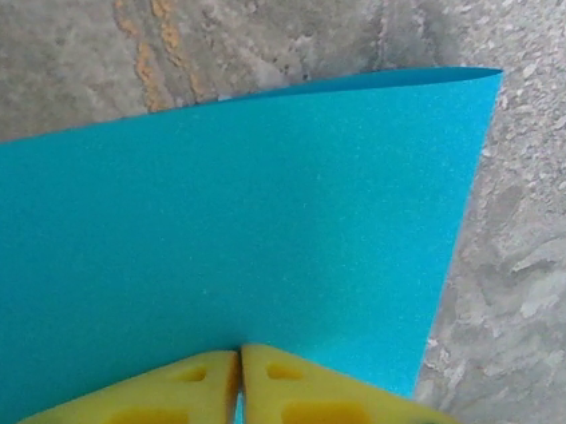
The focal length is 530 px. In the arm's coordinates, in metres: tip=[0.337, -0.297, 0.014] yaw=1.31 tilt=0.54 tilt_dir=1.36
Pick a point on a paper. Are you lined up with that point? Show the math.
Paper: at (123, 242)
Spot straight below the gripper: (230, 374)
Error right in the image ~ -0.018 m
Error up in the image ~ 0.034 m
Image right, in the arm's axes = (cos(yaw), sin(yaw)) = (cos(1.31), sin(1.31)) = (0.258, 0.966)
Image up, in the arm's axes = (-sin(yaw), cos(yaw)) = (-0.966, 0.258)
Move = error right * image right + error up * image up = -0.018 * (0.258, 0.966) + 0.034 * (-0.966, 0.258) = (-0.037, -0.009) m
Goal = tip + move = (0.337, -0.297) + (-0.037, -0.009) = (0.300, -0.306) m
Length of the move = sqrt((-0.037)**2 + (-0.009)**2) = 0.038 m
Lined up (within 0.02 m)? 0.038 >= 0.02, so no
